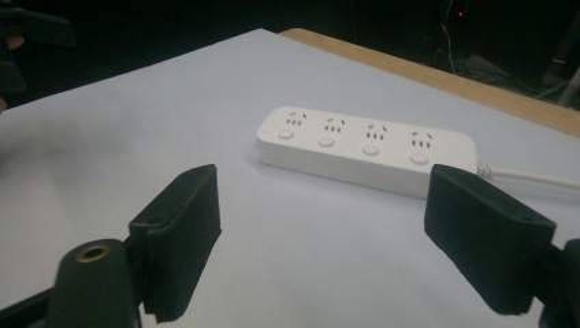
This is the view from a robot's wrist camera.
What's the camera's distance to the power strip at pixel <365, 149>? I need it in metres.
0.269 metres
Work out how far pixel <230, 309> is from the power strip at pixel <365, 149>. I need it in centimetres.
17.0 centimetres
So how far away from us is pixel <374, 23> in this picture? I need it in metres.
1.625 metres
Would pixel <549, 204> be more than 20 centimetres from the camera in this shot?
yes
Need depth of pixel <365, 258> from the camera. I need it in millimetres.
225 millimetres
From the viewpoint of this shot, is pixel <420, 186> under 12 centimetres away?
no
